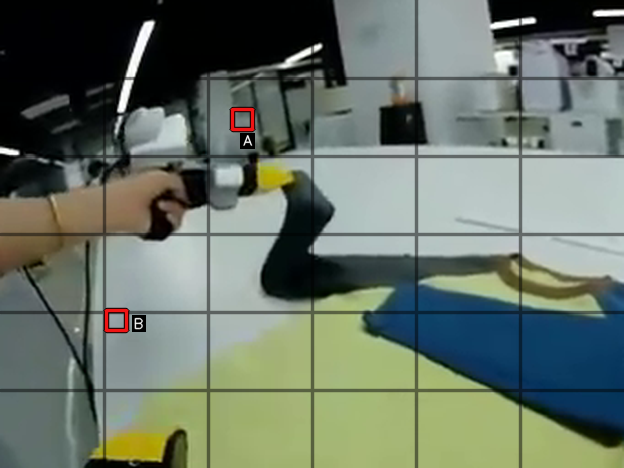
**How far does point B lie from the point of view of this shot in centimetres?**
56.0 cm

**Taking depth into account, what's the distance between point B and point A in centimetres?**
585.4 cm

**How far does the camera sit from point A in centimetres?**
601.2 cm

